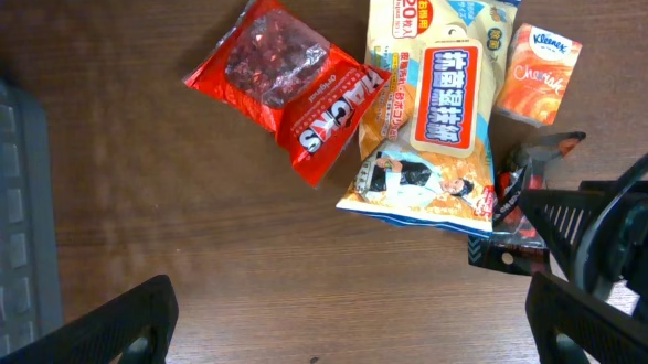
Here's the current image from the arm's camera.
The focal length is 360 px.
To set a cup down right next to the orange tissue pack @ (539, 71), which side of the image should it go on, left or right?
[a] right
[b] left
a
If the arm must approach the yellow wipes pack @ (435, 106) from the side without crossing over the orange tissue pack @ (539, 71) in the image, should it come from the right or left?
[a] right
[b] left
b
In the camera's view, which way, left or right, should the yellow wipes pack @ (435, 106) be pushed to move it away from the gripper?
[a] left
[b] right
b
